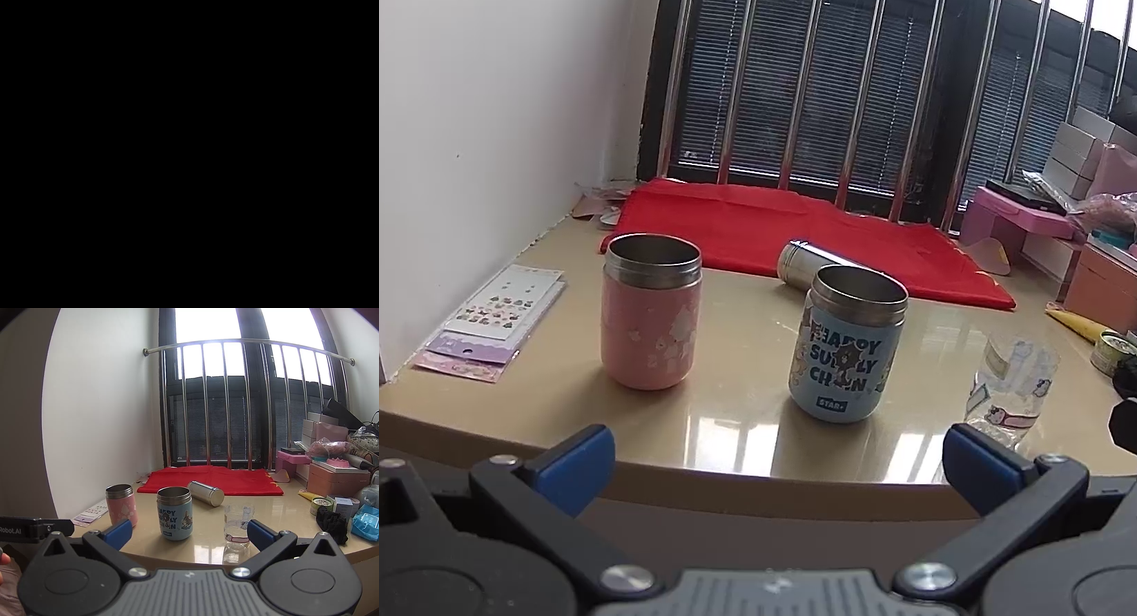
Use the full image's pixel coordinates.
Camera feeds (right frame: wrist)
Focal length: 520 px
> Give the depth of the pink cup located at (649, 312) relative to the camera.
Approx. 38.9 centimetres.
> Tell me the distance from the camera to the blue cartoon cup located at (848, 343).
Approx. 38.3 centimetres.
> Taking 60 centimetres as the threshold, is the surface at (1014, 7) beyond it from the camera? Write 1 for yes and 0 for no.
1
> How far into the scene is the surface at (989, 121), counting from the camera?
Approx. 110.9 centimetres.
